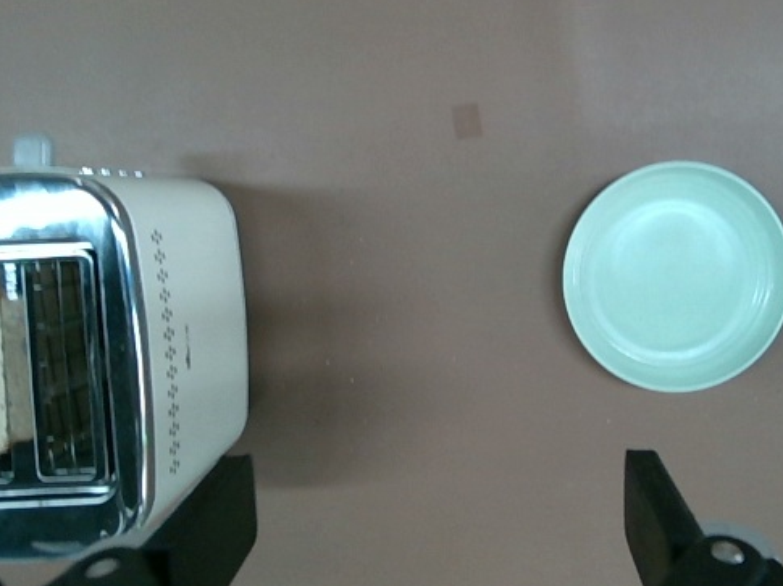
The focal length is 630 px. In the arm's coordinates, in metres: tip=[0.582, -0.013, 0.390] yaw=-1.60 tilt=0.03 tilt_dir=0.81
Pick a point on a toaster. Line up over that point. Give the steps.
Toaster: pixel (107, 344)
Spot straight below the gripper: (483, 269)
Error right in the image ~ -0.229 m
Error up in the image ~ -0.019 m
Image right, in the arm's axes = (cos(yaw), sin(yaw)) = (cos(-1.60), sin(-1.60)) = (-0.029, -1.000)
Image up, in the arm's axes = (-sin(yaw), cos(yaw)) = (1.000, -0.029)
Move = error right * image right + error up * image up = -0.229 * (-0.029, -1.000) + (-0.019) * (1.000, -0.029) = (-0.012, 0.230) m
Goal = tip + move = (0.582, -0.013) + (-0.012, 0.230) = (0.570, 0.217) m
Length of the move = sqrt((-0.012)**2 + 0.230**2) = 0.230 m
Lined up already (within 0.02 m)? 0.230 >= 0.02, so no
